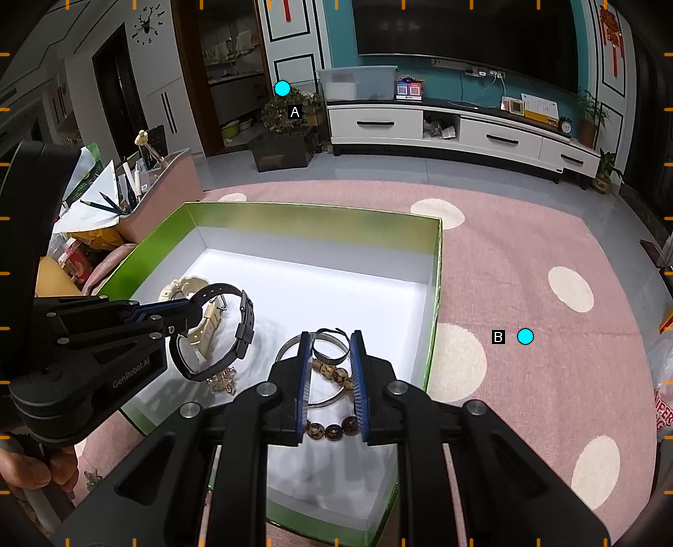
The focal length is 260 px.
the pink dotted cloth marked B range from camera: 17 cm
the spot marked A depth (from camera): 161 cm
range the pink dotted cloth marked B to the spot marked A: 214 cm
